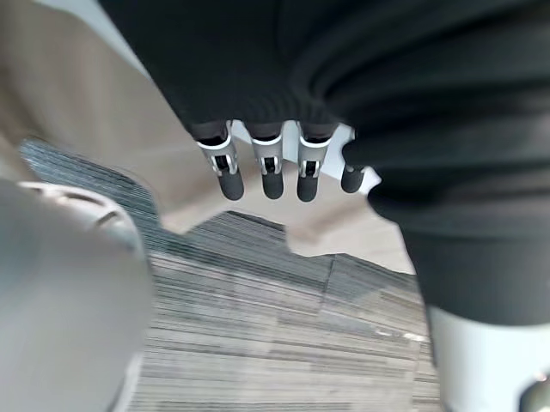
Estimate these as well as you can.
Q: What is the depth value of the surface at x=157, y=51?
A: 6.6 cm
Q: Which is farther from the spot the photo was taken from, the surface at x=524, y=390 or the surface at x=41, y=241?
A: The surface at x=41, y=241
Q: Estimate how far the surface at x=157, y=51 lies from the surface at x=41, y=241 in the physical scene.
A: 11.0 cm
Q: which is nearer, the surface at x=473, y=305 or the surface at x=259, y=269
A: The surface at x=473, y=305
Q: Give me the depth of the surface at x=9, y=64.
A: 12.9 cm
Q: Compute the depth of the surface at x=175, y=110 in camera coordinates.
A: 8.8 cm
